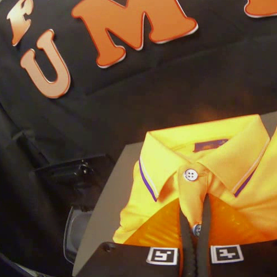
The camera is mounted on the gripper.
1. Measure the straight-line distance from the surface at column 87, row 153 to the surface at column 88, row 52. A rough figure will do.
66 centimeters
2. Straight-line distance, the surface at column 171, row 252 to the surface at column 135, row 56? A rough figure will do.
62 centimeters
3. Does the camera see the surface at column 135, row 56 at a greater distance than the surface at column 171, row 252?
yes
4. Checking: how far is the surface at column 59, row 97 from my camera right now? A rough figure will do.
80 centimeters
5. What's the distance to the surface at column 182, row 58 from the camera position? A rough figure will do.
52 centimeters
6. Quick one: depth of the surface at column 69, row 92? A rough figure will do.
76 centimeters
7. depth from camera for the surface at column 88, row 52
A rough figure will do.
59 centimeters
